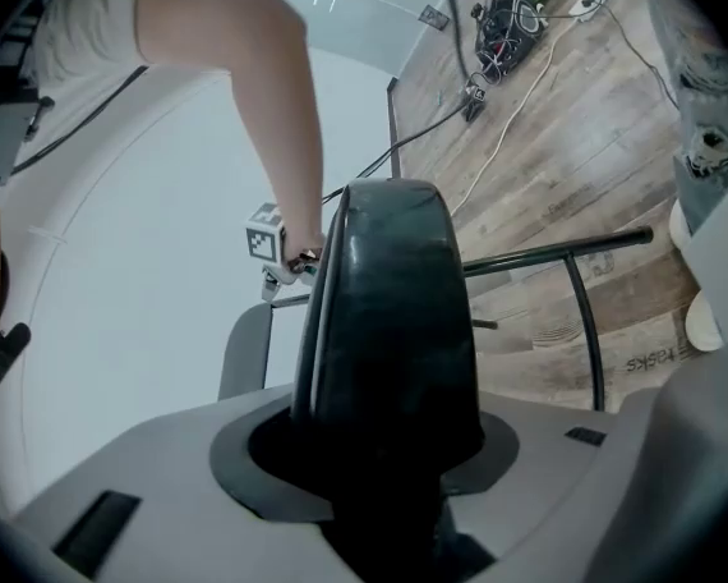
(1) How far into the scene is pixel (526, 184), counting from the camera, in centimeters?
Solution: Depth: 44.6 centimeters.
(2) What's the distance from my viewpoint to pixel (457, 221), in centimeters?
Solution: Pixel (457, 221) sits about 74.3 centimeters away.
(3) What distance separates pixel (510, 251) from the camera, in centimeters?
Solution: Around 50.5 centimeters.
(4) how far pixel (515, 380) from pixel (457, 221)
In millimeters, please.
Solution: approx 628 millimeters
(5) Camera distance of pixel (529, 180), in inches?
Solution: 17.2 inches from the camera.
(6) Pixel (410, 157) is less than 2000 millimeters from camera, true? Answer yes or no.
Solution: yes
